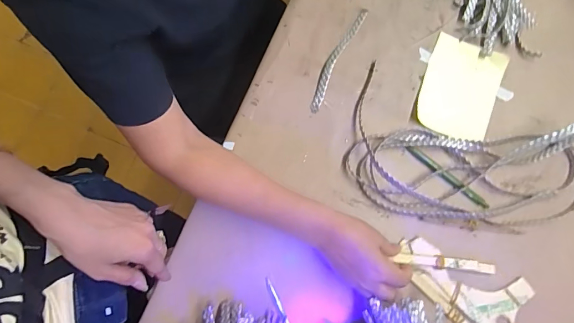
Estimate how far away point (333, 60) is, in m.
0.570
